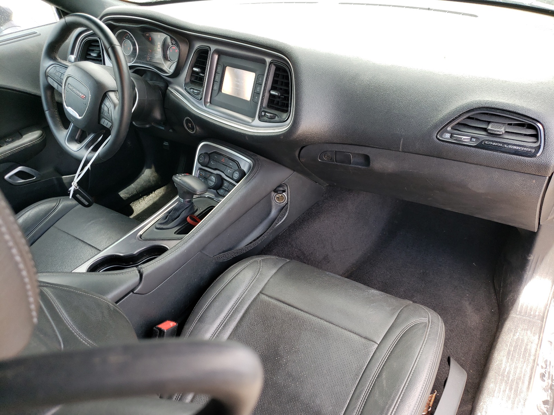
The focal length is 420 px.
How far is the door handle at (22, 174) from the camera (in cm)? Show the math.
Edge pixels: (6, 180), (37, 171)
True span ≈ 10.9 cm
Span in the image = √((37 − 6)² + (180 − 171)²) = 32 px
Distance = focal length × true span / span in the image = 420 × 10.9 / 32 = 143.1 cm
